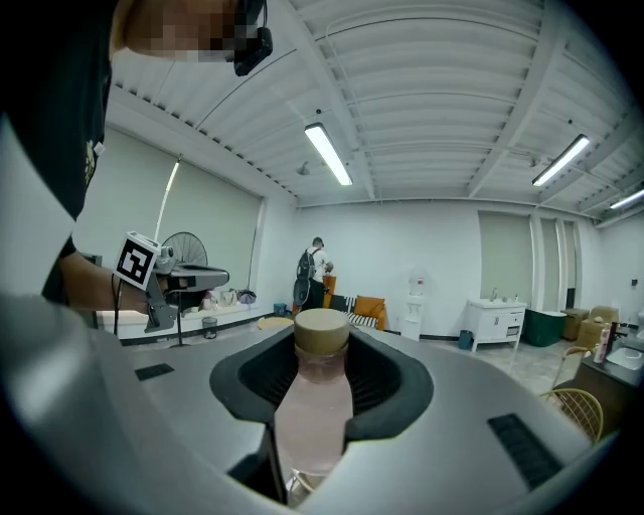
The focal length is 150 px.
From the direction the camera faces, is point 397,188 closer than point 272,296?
Yes

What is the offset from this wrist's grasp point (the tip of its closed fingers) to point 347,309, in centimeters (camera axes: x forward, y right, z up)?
(281.8, 49.5, -108.5)

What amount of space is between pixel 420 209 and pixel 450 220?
63.5cm

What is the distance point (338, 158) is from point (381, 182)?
54.81 inches

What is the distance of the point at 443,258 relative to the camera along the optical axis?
241.0 cm

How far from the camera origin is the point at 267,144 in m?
1.905

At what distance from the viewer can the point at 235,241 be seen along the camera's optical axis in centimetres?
264.4

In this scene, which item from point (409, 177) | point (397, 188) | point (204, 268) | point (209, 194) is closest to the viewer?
point (204, 268)

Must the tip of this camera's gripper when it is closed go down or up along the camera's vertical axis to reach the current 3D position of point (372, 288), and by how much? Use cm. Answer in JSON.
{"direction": "down", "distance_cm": 65.9}

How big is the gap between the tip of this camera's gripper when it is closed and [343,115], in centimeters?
185.5

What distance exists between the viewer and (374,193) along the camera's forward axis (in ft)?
9.589

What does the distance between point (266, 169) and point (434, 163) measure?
9.436 feet

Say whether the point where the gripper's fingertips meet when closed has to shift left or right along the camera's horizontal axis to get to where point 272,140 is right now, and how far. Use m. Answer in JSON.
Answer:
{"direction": "left", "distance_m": 0.720}

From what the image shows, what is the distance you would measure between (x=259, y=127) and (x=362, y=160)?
4.822 feet

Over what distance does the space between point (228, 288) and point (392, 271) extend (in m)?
3.124

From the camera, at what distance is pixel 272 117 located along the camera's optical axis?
4.662 ft

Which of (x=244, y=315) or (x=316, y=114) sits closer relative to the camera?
(x=316, y=114)

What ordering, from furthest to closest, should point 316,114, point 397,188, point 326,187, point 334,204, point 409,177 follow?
1. point 334,204
2. point 326,187
3. point 397,188
4. point 409,177
5. point 316,114

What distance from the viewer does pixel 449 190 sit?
2.299 meters

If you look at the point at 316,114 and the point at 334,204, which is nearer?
the point at 316,114

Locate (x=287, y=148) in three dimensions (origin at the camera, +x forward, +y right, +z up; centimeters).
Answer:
(200.3, -54.1, 156.7)

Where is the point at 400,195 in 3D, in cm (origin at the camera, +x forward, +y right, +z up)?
(272.2, 153.3, 112.4)

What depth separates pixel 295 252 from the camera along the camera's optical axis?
12.308 ft

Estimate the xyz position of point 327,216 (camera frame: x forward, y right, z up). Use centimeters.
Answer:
(356.8, 10.1, 85.2)

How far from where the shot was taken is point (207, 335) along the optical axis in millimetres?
1782

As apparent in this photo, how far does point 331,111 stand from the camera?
133.2 centimetres

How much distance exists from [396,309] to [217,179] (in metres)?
4.029
